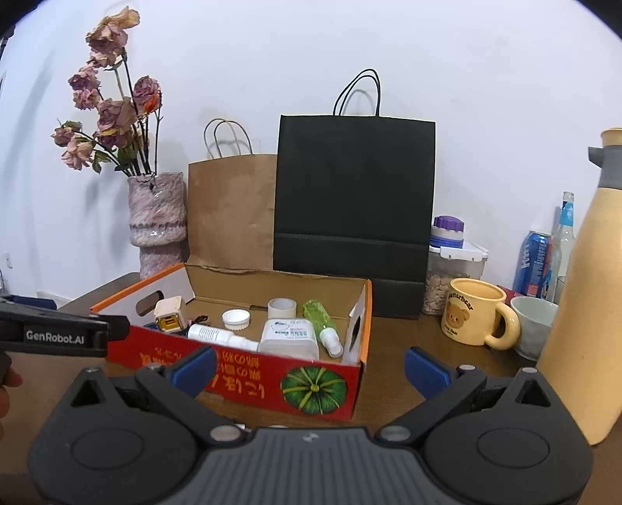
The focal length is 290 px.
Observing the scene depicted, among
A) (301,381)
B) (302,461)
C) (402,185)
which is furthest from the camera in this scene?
(402,185)

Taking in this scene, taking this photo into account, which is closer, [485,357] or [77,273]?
[485,357]

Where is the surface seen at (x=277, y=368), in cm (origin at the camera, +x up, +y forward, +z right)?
(-7.6, 24.2, -3.0)

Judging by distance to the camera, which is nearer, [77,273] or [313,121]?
[313,121]

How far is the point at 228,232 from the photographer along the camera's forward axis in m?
0.536

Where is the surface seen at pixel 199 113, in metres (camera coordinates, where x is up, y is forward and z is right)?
(0.380, 0.541, -0.256)

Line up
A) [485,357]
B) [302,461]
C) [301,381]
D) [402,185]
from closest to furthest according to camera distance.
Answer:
[302,461]
[301,381]
[485,357]
[402,185]

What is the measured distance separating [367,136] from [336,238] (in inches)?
6.90

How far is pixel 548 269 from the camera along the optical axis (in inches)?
17.96

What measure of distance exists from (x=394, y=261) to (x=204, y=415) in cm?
43.0

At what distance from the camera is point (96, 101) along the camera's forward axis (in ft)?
1.373

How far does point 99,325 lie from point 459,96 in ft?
2.144

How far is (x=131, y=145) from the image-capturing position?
0.436 metres

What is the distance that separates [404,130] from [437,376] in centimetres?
41.0

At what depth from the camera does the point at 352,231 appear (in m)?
0.457

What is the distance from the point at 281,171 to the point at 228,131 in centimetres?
21.6

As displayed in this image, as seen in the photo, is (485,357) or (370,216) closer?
(485,357)

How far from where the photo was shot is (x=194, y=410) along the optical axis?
0.207ft

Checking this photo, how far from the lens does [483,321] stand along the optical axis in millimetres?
368

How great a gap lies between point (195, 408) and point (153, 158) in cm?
72.1

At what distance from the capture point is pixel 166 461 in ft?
0.139

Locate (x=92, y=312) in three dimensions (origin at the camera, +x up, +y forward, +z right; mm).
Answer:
(-40, 283, -276)

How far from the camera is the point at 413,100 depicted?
0.463 m
